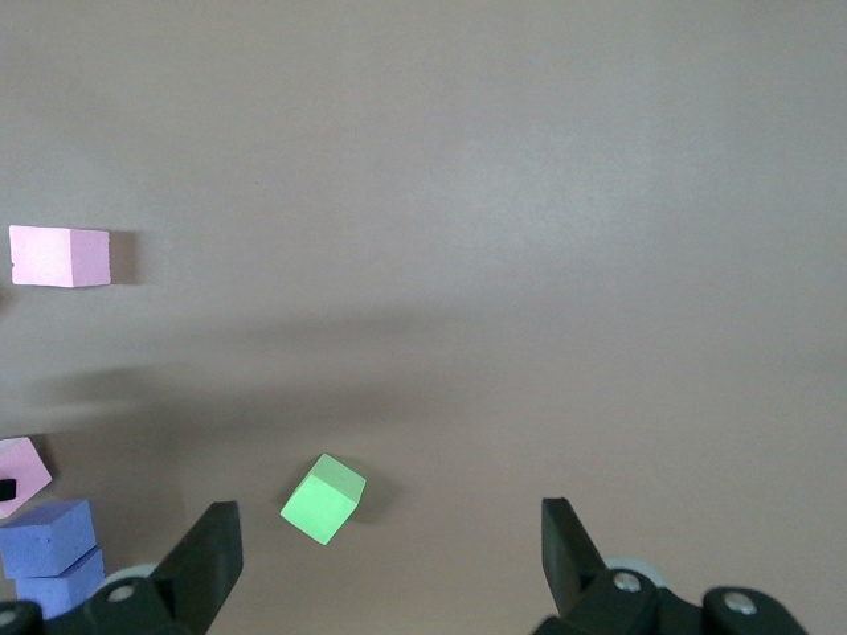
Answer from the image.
width across the pink block seen at column 50, row 257: 58 mm
the green block seen at column 327, row 495 width, estimated: 59 mm
the pink block seen at column 50, row 257 distance from viewpoint: 509 mm
